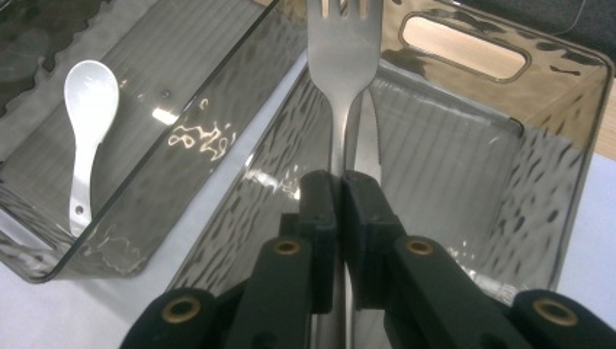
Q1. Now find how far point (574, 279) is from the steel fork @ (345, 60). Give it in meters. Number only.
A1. 0.234

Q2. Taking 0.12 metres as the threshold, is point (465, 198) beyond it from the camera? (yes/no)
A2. yes

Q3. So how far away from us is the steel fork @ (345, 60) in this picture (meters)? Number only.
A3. 0.087

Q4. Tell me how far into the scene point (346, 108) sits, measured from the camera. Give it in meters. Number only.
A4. 0.086

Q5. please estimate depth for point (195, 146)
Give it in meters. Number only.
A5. 0.199

